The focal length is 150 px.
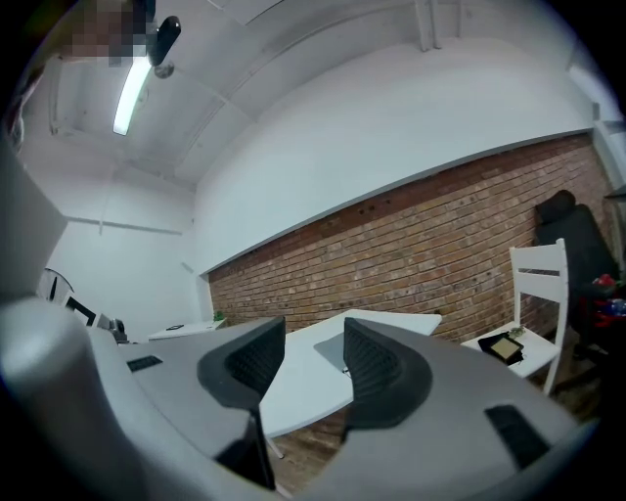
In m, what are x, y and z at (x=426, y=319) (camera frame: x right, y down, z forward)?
(0.431, 0.275, 0.443)

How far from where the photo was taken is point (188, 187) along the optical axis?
217.0 cm

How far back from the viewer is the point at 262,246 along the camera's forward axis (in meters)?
1.42

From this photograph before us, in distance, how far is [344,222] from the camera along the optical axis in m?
1.03

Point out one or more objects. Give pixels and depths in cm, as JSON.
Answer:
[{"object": "notebook", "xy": [332, 353], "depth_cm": 43.5}]

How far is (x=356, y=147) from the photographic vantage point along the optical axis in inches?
34.52

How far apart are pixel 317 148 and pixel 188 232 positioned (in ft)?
7.84

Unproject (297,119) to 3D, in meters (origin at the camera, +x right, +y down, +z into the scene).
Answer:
(-0.147, -1.222, 1.156)

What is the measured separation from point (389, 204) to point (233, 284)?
1.81 meters

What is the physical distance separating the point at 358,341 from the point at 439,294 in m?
0.97

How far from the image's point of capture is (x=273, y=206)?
3.920 ft

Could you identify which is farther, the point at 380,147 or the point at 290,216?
the point at 290,216

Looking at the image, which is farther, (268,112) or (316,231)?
(268,112)

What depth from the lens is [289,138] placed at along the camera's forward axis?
1.18 m

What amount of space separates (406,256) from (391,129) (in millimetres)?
848

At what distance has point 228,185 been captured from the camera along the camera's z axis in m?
1.63

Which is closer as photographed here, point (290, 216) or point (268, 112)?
point (290, 216)

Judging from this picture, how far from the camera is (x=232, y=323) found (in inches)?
63.58
